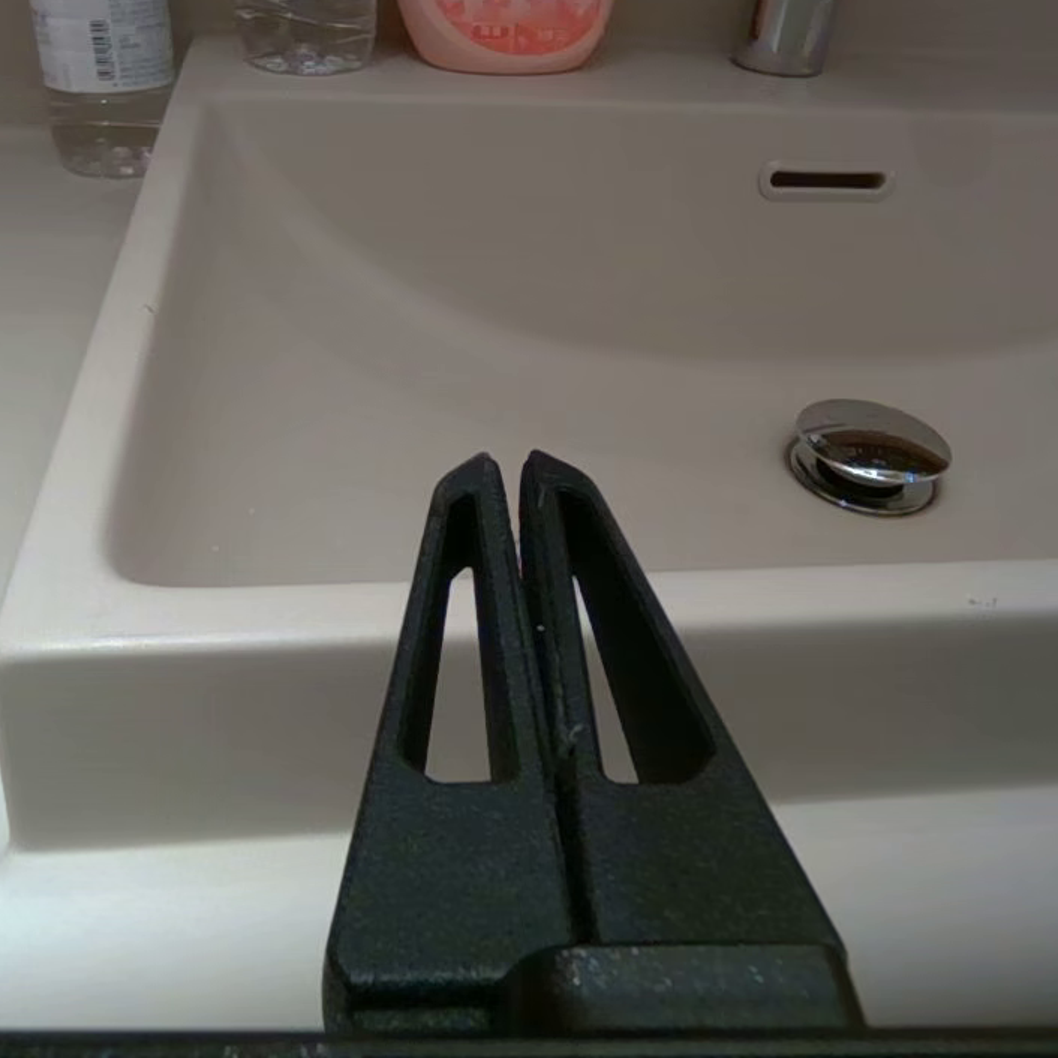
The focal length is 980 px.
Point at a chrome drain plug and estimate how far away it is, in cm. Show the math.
Pixel: (869, 454)
Edges: (795, 429), (939, 486)
Size in the image = √((939 - 795)² + (486 - 429)²) = 155 px
Real size ≈ 6.5 cm
Depth = focal length · real size / size in the image = 980 · 6.5 / 155 = 41.1 cm
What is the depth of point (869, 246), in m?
0.471
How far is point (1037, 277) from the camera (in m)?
0.481
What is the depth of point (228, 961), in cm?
17.6
